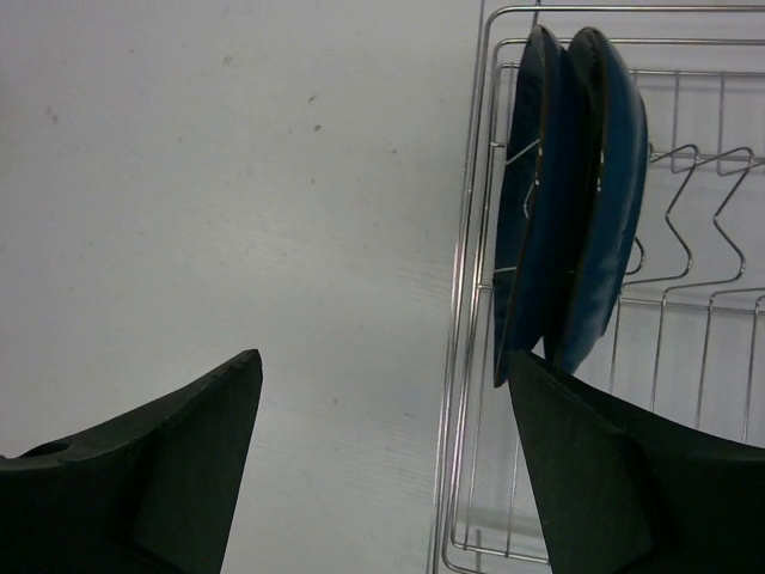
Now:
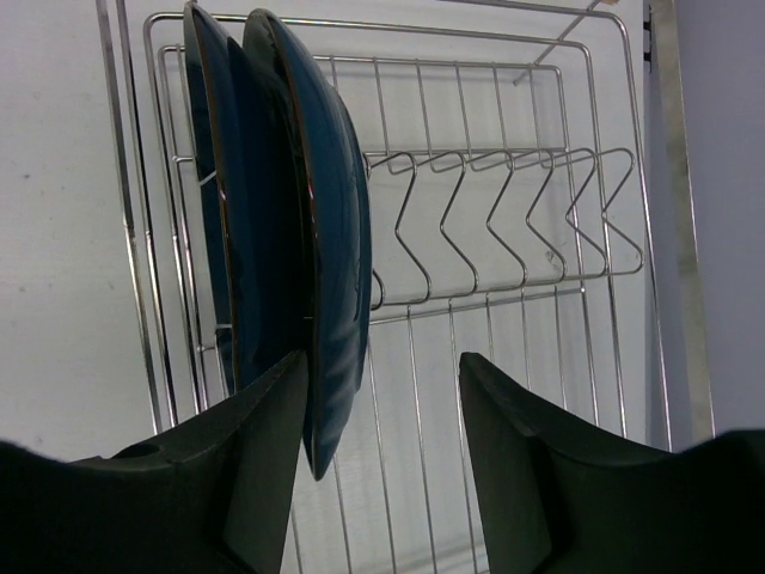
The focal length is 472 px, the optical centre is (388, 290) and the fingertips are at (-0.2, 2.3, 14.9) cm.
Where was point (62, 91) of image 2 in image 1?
[430, 96]
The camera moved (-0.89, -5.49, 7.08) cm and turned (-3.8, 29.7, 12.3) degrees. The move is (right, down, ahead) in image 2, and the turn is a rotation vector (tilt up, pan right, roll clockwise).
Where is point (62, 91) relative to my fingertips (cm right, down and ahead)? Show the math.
Same point in image 1: (430, 96)
Lens distortion: too large to triangulate
Depth ~ 26.4 cm
Right of the camera ~ -18.5 cm
Down from the camera ~ -11.3 cm
From the fingertips = (right, down, depth) - fingertips = (-18.5, -11.3, 26.4) - (-0.2, 2.3, 14.9) = (-18.3, -13.6, 11.5) cm
Between the fingers? no
